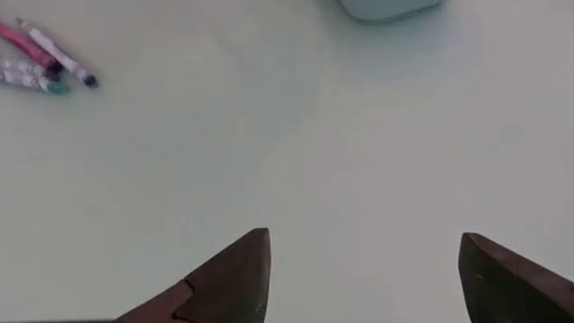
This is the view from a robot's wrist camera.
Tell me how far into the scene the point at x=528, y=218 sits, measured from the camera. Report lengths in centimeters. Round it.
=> Seen from the camera, the point at x=528, y=218 lies at a depth of 22 cm.
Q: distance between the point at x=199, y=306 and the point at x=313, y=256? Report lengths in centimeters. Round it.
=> From the point at x=199, y=306 to the point at x=313, y=256 it is 17 cm.
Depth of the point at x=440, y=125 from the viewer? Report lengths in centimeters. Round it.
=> Along the camera's viewing axis, the point at x=440, y=125 is 26 cm out.
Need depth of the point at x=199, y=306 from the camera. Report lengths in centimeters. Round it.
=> The range from the camera to the point at x=199, y=306 is 6 cm.
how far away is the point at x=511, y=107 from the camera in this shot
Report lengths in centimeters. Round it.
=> From where the picture was taken, the point at x=511, y=107 is about 26 cm away.
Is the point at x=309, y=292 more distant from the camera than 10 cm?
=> Yes
